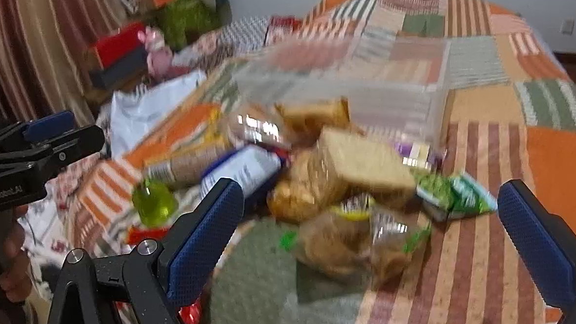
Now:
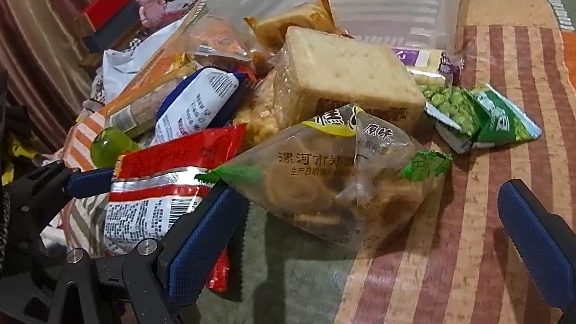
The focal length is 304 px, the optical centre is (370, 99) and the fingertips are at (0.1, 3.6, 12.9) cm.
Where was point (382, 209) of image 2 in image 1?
[386, 266]
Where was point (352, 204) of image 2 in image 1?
[365, 261]
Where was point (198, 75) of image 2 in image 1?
[243, 151]
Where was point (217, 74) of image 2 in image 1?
[260, 153]
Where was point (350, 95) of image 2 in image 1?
[368, 182]
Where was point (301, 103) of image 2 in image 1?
[336, 186]
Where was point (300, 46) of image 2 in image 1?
[333, 144]
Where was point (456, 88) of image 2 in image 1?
[438, 174]
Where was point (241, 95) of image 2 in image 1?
[281, 172]
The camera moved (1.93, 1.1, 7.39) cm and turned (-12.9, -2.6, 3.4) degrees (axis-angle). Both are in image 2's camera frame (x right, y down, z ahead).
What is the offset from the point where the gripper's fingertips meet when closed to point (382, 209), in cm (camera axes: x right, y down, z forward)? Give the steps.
Match in image 1: (386, 266)
Lens distortion: too large to triangulate
Depth by eye: about 11.6 cm
Right of the camera: about 0.5 cm
Down from the camera: about 4.4 cm
From the fingertips = (right, down, depth) - fingertips = (0.5, 4.4, 11.6) - (0.1, 3.6, 12.9) = (0.4, 0.8, -1.3) cm
Would closing now pinch that exact spot? yes
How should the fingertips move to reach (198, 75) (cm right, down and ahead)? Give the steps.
Match in image 1: (243, 151)
Lens distortion: too large to triangulate
Depth by eye: about 18.4 cm
Right of the camera: about -11.8 cm
Down from the camera: about -1.7 cm
From the fingertips = (right, down, depth) - fingertips = (-11.8, -1.7, 18.4) - (0.1, 3.6, 12.9) = (-11.9, -5.3, 5.5) cm
Would closing now pinch that exact spot? no
